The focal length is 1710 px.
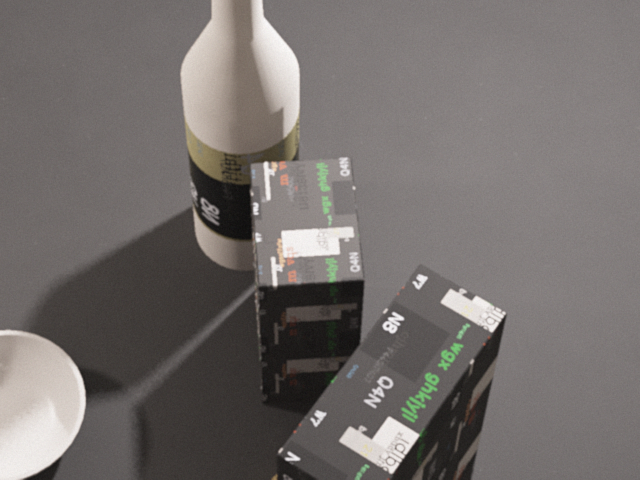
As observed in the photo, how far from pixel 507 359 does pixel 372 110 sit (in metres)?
0.234

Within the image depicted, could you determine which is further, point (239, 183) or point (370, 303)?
point (370, 303)

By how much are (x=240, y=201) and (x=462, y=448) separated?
0.227 m

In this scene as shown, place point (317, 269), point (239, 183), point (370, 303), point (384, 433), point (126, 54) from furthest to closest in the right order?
point (126, 54)
point (370, 303)
point (239, 183)
point (317, 269)
point (384, 433)

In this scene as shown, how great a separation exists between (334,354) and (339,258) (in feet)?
0.318

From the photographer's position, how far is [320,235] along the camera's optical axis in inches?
41.96

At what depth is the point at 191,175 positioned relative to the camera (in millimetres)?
1181

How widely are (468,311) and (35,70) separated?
494 mm

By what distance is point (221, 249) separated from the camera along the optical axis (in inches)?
48.19

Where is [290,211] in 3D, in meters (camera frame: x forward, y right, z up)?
(1.075, -0.019, 0.018)

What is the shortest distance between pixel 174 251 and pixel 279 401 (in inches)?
5.74

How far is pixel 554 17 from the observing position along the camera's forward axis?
136.8 centimetres

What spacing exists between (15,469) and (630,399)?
42.5 cm

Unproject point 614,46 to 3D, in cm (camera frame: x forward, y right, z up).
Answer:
(135.4, 23.3, 15.3)

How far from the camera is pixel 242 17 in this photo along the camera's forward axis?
3.384ft

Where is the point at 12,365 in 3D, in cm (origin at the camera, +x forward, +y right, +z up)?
(118.6, -21.3, -8.7)

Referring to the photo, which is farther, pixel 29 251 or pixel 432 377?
pixel 29 251

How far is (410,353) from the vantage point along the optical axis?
974mm

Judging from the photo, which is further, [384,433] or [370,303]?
[370,303]

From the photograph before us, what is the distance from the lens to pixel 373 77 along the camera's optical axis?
4.379 ft

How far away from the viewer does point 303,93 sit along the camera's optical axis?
132.6 cm

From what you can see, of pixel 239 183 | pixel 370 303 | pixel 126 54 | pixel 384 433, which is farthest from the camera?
pixel 126 54

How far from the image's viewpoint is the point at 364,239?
1.257 metres
